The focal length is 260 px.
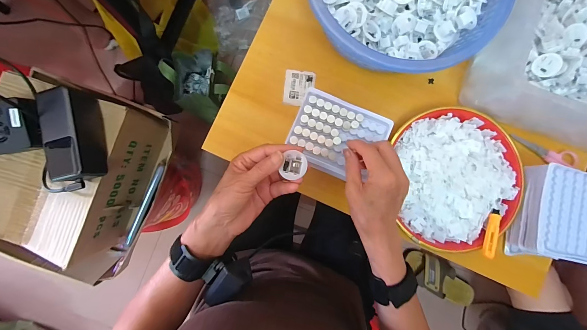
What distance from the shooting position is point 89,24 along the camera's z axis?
28.49 inches

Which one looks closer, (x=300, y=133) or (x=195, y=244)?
(x=195, y=244)

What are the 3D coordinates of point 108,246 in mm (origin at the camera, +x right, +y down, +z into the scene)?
(-347, 153, 497)

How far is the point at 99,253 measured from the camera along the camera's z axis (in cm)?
47.8

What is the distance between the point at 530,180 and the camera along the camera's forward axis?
1.321 ft

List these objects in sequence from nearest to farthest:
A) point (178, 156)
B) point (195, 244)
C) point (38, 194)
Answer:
point (195, 244) → point (38, 194) → point (178, 156)

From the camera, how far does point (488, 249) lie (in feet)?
1.265

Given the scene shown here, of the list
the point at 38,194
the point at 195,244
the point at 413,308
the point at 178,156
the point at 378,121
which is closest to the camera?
the point at 195,244

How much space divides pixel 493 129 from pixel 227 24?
81.3 cm

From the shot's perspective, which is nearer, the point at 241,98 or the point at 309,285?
the point at 309,285

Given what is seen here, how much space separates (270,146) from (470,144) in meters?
0.321

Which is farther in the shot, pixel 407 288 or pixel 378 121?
pixel 378 121

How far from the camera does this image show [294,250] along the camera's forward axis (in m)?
0.553

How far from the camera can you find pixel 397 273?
1.020 ft

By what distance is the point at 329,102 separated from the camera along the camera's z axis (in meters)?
0.365

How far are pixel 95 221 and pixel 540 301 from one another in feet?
3.167

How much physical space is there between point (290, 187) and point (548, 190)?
38.2cm

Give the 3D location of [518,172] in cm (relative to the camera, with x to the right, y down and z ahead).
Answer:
(35.1, 1.2, 41.3)

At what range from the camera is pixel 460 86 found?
1.447ft

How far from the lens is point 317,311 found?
0.310 metres

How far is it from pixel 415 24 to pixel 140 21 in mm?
475

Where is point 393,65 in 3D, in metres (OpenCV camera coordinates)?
(0.127, -0.127, 0.338)

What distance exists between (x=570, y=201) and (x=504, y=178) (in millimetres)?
85
